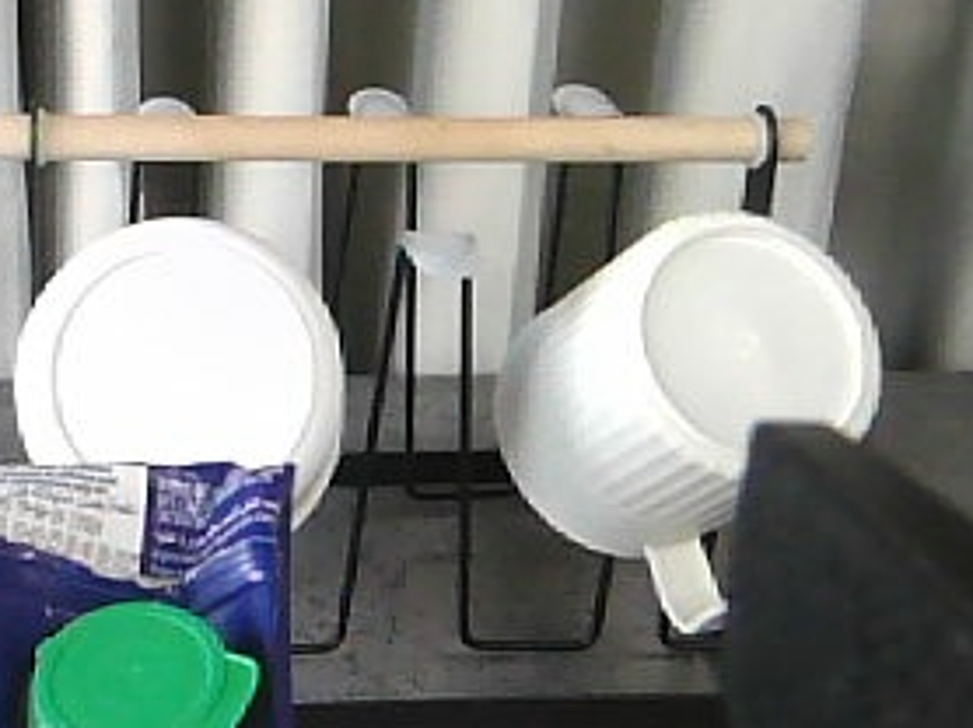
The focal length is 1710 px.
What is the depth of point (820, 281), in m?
0.465
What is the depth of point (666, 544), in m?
0.499
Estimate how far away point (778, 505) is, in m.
0.102
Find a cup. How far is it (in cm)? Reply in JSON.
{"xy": [722, 327], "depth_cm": 45.6}
